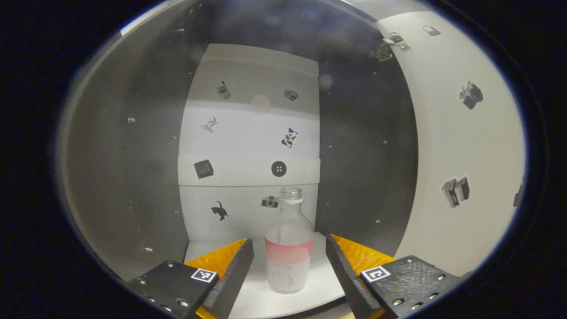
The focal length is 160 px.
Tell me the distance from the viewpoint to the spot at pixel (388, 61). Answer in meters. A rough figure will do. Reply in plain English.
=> It's about 0.06 m away.
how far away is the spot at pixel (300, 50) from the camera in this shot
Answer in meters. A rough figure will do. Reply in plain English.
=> It's roughly 0.12 m from the lens.
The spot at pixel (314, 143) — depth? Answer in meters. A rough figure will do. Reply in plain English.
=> The camera is 0.14 m from the spot at pixel (314, 143).
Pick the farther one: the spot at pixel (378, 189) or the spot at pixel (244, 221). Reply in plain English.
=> The spot at pixel (244, 221) is more distant.
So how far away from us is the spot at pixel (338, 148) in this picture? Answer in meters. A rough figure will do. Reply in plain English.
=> Around 0.12 m.
